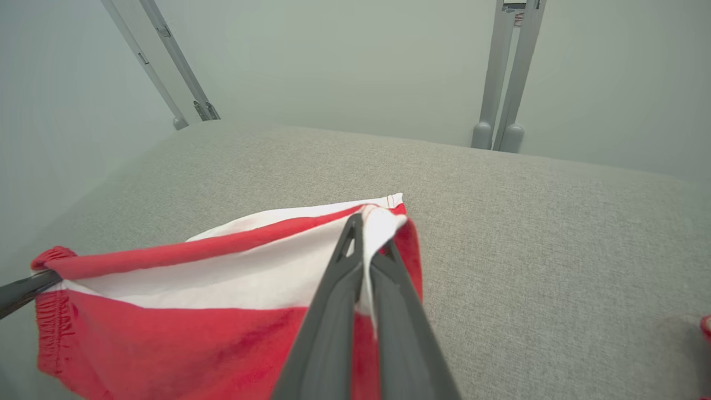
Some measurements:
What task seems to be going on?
Handling or folding cloth
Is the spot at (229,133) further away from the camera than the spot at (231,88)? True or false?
false
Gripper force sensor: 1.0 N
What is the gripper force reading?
1.0 N
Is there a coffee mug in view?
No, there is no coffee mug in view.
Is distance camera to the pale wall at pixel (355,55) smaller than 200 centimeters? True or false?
true
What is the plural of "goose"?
The plural of "goose" is "geese".
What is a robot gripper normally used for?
Grasping
